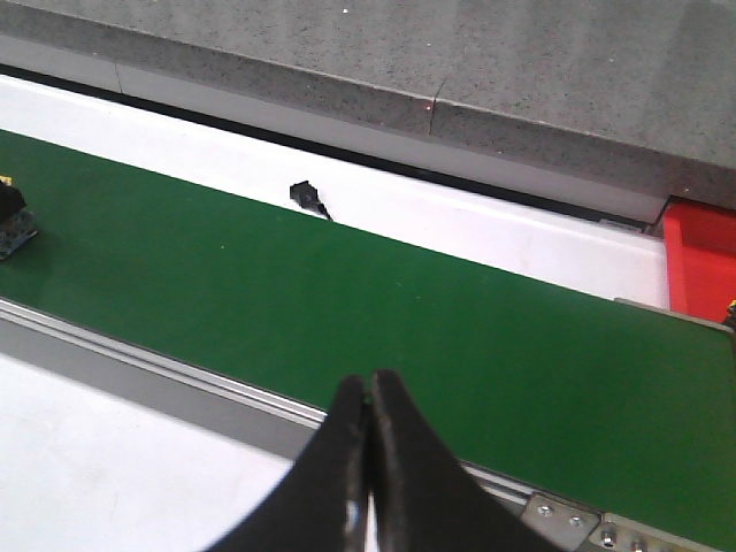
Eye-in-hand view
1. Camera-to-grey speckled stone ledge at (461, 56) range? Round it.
Roughly 23 in
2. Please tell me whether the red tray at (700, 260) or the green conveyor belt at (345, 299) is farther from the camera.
The red tray
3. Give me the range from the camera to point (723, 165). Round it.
Roughly 18 in
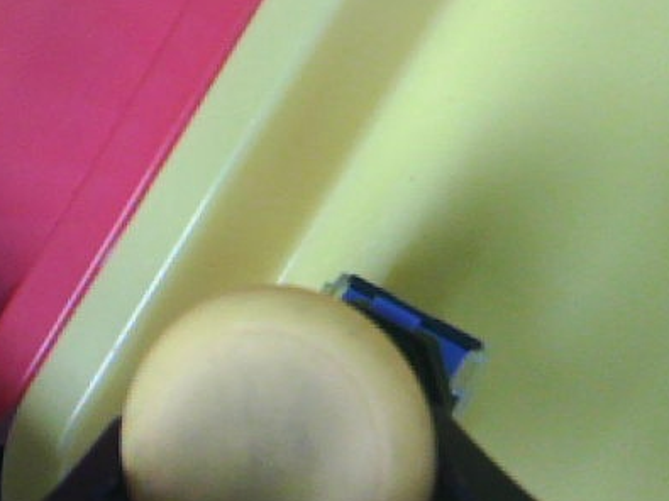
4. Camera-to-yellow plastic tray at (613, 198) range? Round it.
Roughly 7 in
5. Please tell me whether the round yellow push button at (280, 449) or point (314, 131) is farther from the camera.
Point (314, 131)
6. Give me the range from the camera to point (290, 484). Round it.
Roughly 4 in
